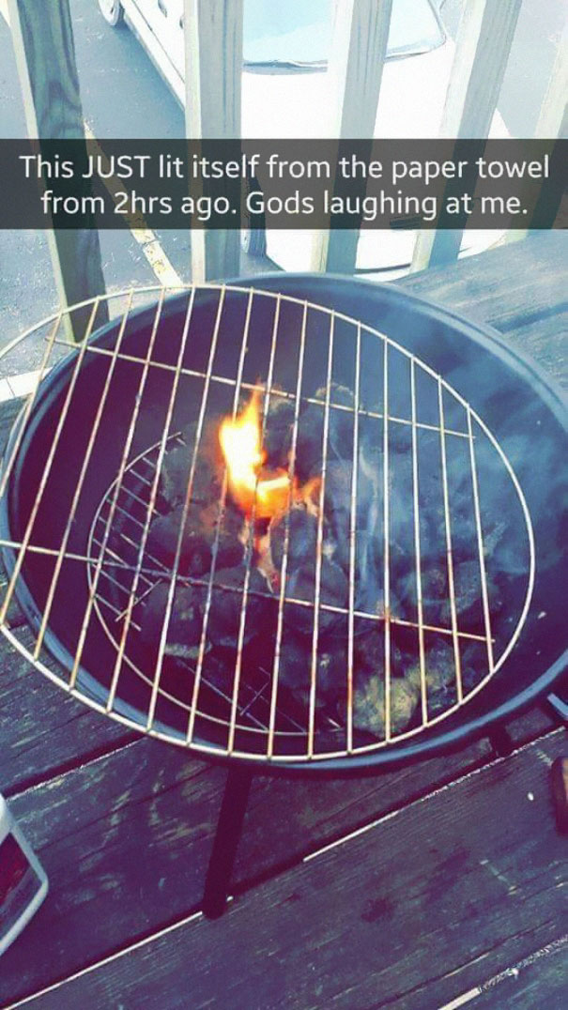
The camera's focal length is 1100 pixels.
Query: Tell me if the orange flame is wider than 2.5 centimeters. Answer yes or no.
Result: yes
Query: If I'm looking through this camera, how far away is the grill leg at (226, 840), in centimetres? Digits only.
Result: 78.3
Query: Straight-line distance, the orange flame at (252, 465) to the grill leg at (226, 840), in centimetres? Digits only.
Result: 29.0
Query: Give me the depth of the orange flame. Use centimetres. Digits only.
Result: 88.1
